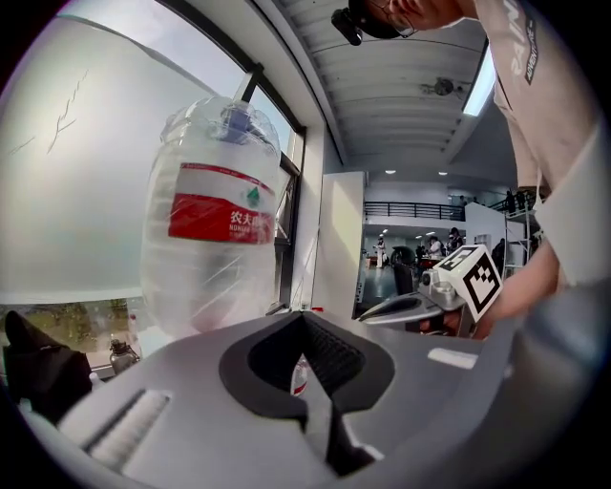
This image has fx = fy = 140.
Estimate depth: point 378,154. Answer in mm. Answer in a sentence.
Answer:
Point 378,154 sits about 2240 millimeters away.
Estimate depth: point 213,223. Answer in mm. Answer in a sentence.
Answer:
Point 213,223 sits about 163 millimeters away.
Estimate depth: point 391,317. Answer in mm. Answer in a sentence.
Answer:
Point 391,317 sits about 156 millimeters away.
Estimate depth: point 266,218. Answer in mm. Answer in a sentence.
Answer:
Point 266,218 sits about 239 millimeters away.
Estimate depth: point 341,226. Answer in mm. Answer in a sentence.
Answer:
Point 341,226 sits about 1325 millimeters away.
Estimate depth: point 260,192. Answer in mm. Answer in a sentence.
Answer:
Point 260,192 sits about 215 millimeters away.
